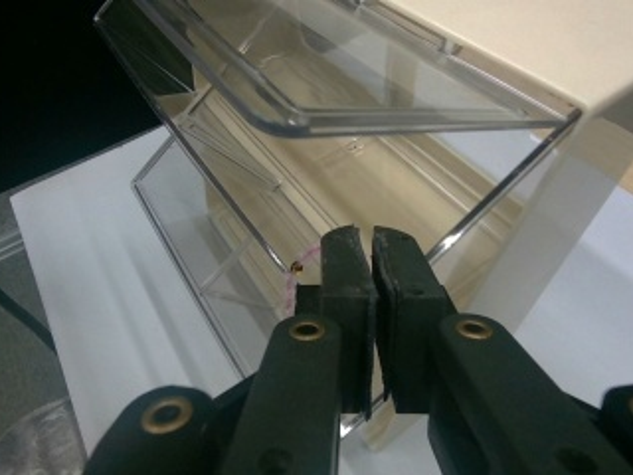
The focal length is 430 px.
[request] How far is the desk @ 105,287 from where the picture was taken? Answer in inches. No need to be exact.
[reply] 15
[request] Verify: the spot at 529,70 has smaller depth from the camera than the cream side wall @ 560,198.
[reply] yes
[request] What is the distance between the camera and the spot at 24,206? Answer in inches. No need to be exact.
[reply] 18
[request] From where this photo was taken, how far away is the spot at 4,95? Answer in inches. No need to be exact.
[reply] 43
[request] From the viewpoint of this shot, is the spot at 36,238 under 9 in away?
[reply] no
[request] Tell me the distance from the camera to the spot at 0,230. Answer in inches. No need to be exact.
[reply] 52
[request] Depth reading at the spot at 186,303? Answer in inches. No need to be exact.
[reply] 14
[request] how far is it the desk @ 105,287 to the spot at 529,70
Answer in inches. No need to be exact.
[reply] 15
